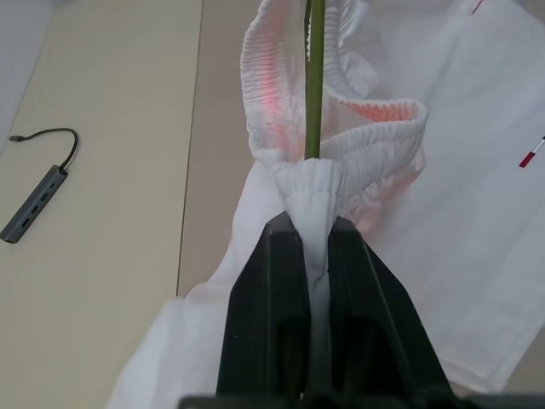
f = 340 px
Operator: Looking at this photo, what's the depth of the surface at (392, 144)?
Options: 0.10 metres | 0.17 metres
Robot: 0.10 metres
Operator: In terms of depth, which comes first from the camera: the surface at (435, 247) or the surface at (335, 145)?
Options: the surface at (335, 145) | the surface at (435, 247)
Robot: the surface at (335, 145)
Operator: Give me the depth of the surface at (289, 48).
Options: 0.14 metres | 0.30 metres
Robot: 0.14 metres
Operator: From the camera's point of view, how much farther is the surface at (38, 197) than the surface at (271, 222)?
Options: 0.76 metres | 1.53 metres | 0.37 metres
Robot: 0.37 metres
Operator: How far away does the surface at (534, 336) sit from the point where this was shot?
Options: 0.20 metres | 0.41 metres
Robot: 0.20 metres
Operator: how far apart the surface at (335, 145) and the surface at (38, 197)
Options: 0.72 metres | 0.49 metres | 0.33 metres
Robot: 0.49 metres
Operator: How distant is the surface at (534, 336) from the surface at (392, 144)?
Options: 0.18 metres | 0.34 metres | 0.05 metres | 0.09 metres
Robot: 0.18 metres
